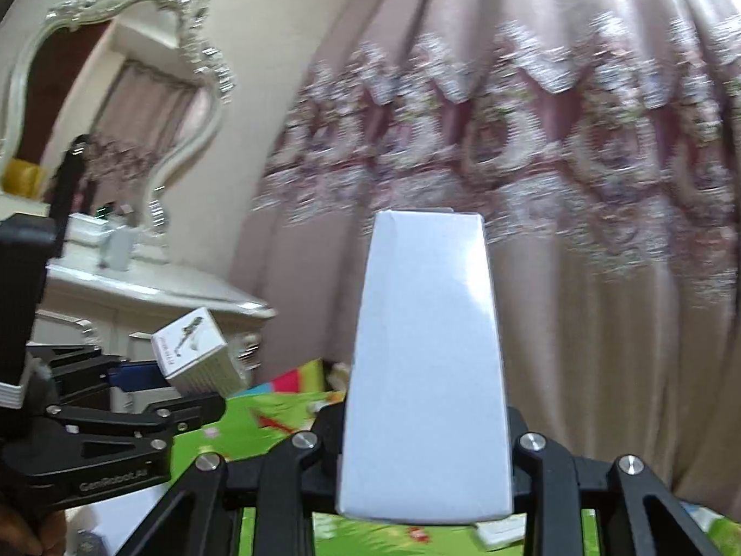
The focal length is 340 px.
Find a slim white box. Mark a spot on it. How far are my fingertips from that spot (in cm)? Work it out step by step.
Where the fingertips would meet: at (423, 383), depth ~ 12.9 cm
Slim white box: at (426, 438), depth ~ 7.4 cm
Forward = object depth - fingertip depth = 7.4 - 12.9 = -5.5 cm
Right of the fingertips ~ 0.0 cm
Down from the fingertips ~ -0.2 cm
Straight-line distance = sqrt(forward**2 + right**2 + down**2) = sqrt((-5.5)**2 + 0.0**2 + (-0.2)**2) = 5.5 cm
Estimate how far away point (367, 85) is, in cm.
86.6
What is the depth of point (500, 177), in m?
0.670
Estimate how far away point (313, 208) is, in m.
0.865
